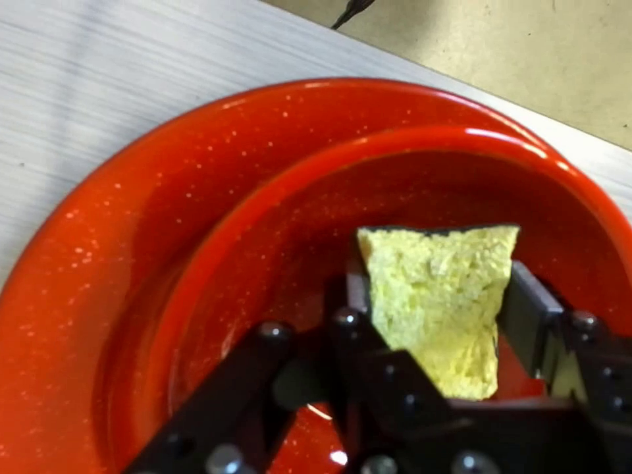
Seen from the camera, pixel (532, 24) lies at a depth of 113.6 centimetres.
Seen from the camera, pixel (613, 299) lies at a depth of 17.1 centimetres.
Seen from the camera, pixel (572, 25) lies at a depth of 114.3 centimetres.
